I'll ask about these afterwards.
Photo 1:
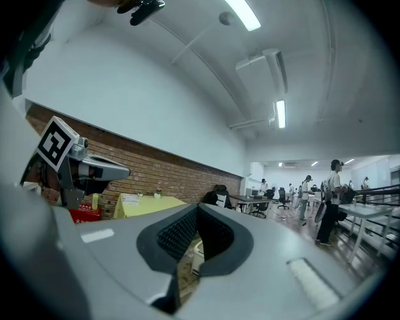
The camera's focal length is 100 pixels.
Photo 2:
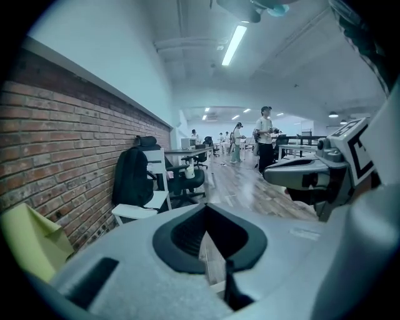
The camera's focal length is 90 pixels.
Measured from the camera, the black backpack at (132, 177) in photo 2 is 66 cm away.
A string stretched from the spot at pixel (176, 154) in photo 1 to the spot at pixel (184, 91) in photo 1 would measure 119 cm.
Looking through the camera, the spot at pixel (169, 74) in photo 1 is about 128 cm away.
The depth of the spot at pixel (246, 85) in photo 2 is 270 cm.
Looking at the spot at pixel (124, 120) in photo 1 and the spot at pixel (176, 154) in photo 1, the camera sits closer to the spot at pixel (124, 120) in photo 1.
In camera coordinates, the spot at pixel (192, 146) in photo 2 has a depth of 232 cm.
